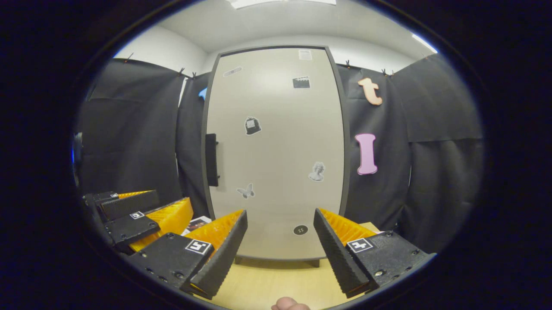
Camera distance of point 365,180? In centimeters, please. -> 86.4 centimeters.
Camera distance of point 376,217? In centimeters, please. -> 84.0 centimeters.
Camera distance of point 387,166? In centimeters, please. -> 81.0 centimeters.
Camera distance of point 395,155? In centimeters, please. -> 78.2 centimeters.
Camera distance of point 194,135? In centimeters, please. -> 101.5 centimeters.
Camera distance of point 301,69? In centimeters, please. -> 33.9 centimeters.
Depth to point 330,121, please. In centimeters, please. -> 33.7 centimeters.
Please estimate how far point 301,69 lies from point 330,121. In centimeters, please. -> 21.3 centimeters.
